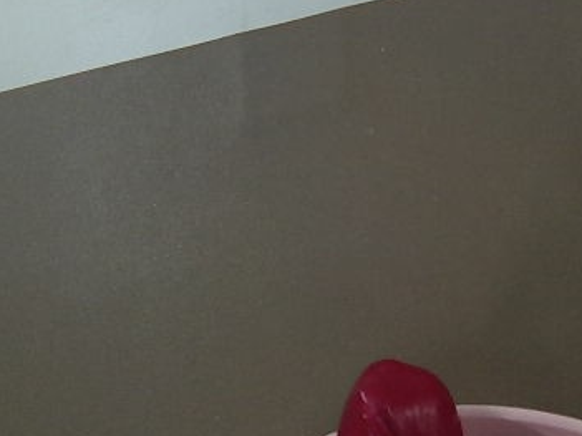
Estimate the distance from the camera to the spot at pixel x=120, y=10.
[a] 0.44 m
[b] 0.78 m

[a] 0.44 m

Which of the two, the spot at pixel x=526, y=95 or the spot at pixel x=80, y=151, is further from the camera?
[a] the spot at pixel x=526, y=95
[b] the spot at pixel x=80, y=151

[b] the spot at pixel x=80, y=151

Distance of the spot at pixel x=486, y=373 relative to the spot at pixel x=526, y=95?
[a] 0.09 m
[b] 0.15 m

[a] 0.09 m

